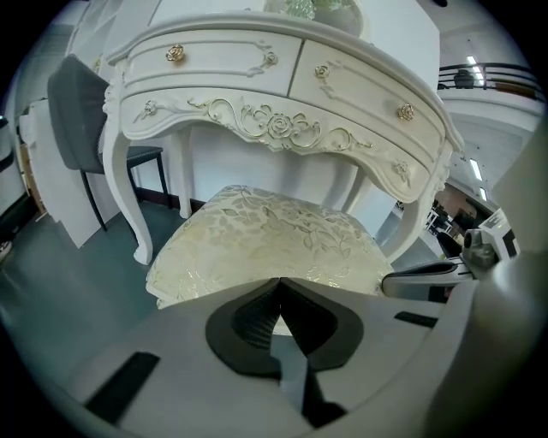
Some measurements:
Prompt: what is distance of pixel (318, 115) to the camera
Measure in centimetres. Roughly is fine. Reply in plain English.
Response: Roughly 17 cm from the viewpoint.

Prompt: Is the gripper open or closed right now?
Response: It looks closed, or nearly so.

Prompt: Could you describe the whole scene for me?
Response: An ornate white table with carved trim and drawers stands against a white panel, with a pale floral-patterned upholstered seat in front of it. A grey chair with dark legs is on the left, and the floor is a dark grey-green. The gripper is at the bottom, and a large indoor space with ceiling lights and a railing is visible on the right.

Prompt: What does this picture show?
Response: It shows a wide-angle view from a gripper facing a decorative white table with drawers and a floral-patterned cushioned seat.

Prompt: I need to know which is nearer the camera, pixel (271, 153) or the dressing table at (282, 119). Reply in plain English.
Response: That would be the dressing table at (282, 119).

